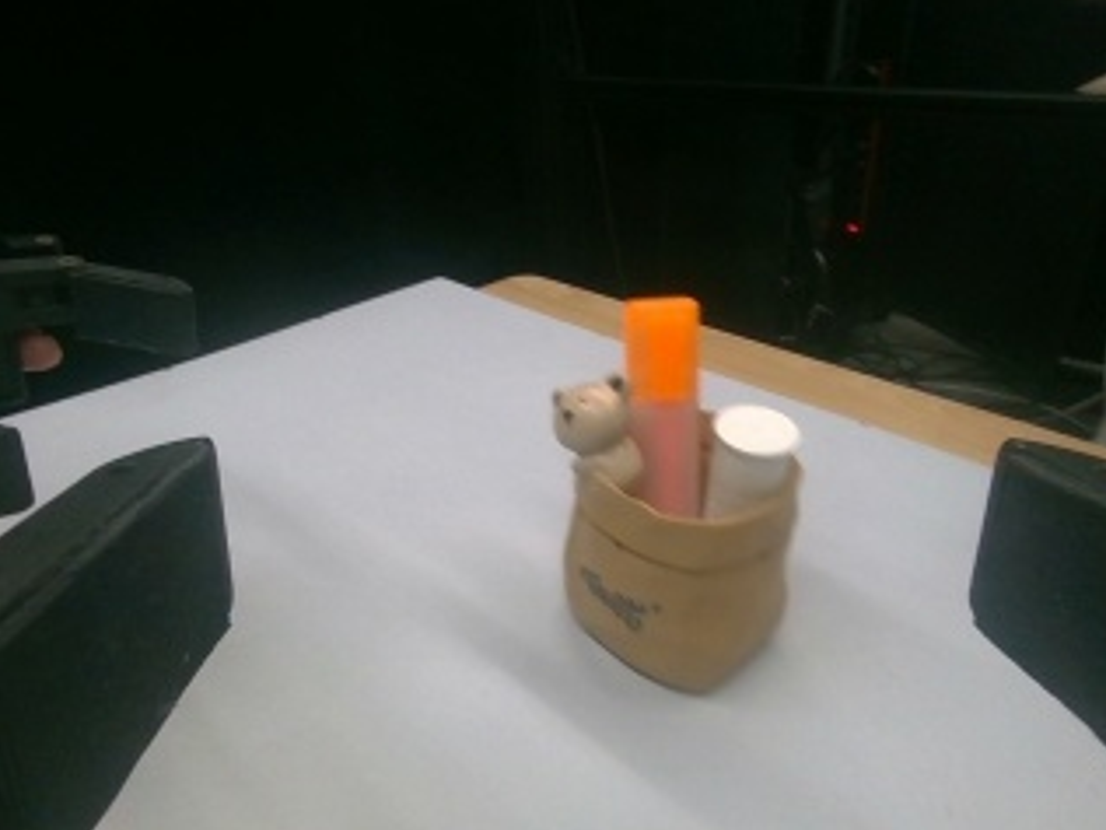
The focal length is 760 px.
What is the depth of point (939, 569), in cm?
32.2
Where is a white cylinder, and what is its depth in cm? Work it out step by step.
Position in the image: (754, 436)
Endpoints: (749, 506), (758, 408)
Size in the image = √((758 − 749)² + (506 − 408)²) = 98 px
True size ≈ 3.2 cm
Distance = focal length × true size / size in the image = 760 × 3.2 / 98 = 24.8 cm
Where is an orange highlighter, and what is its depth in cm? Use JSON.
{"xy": [659, 316], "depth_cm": 26.9}
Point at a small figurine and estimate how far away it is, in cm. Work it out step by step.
Position in the image: (589, 404)
Endpoints: (586, 384), (604, 474)
Size in the image = √((604 − 586)² + (474 − 384)²) = 92 px
True size ≈ 3.1 cm
Distance = focal length × true size / size in the image = 760 × 3.1 / 92 = 25.6 cm
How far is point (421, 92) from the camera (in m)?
1.188
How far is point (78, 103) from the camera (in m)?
0.827
